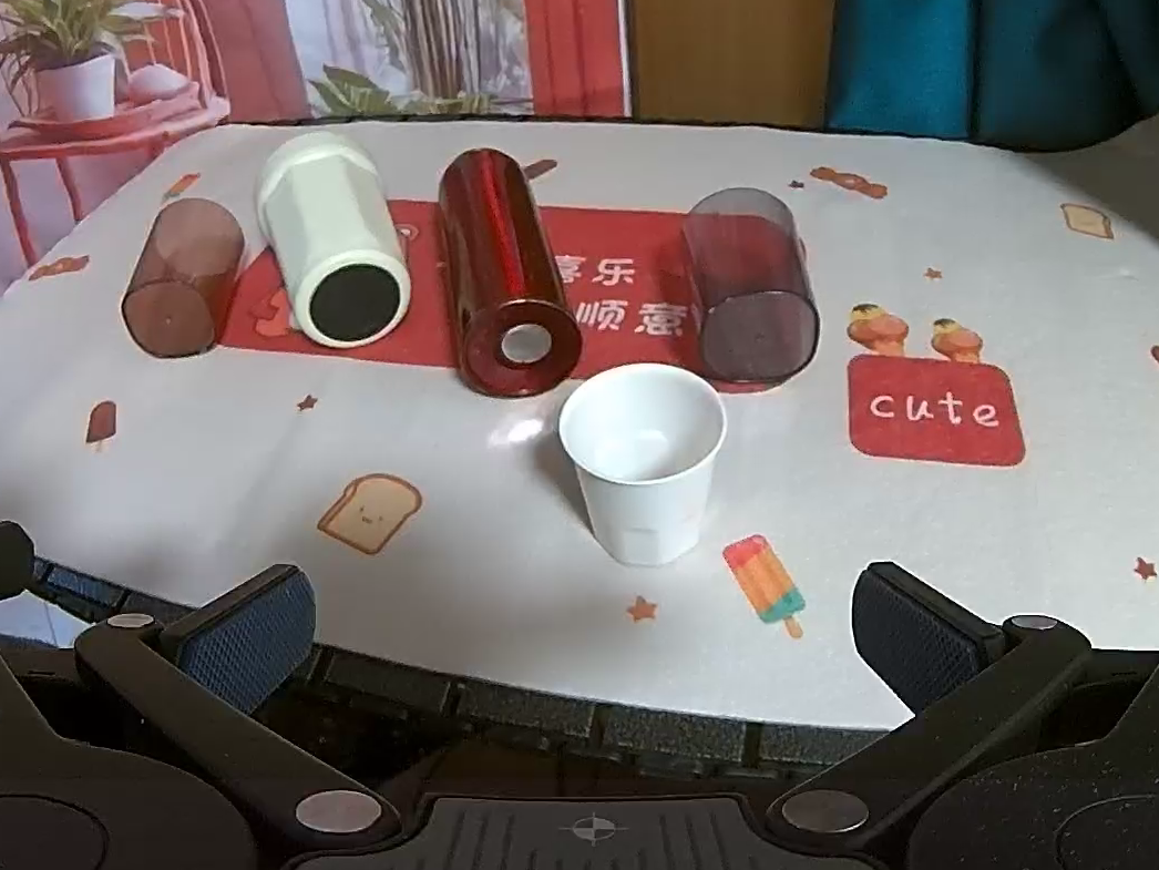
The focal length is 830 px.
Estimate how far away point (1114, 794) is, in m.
0.05
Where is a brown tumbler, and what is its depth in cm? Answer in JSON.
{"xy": [182, 283], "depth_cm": 45.9}
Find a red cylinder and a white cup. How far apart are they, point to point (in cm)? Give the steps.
Red cylinder: at (514, 327), depth ≈ 41.7 cm
White cup: at (644, 432), depth ≈ 35.8 cm
Gap across the image ≈ 7.8 cm
Depth gap = 41.7 - 35.8 = 5.9 cm
Total distance = √(gap across the image² + depth gap²) = √(7.8² + 5.9²) = 9.8 cm
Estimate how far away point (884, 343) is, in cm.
45.3
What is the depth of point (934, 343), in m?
0.45
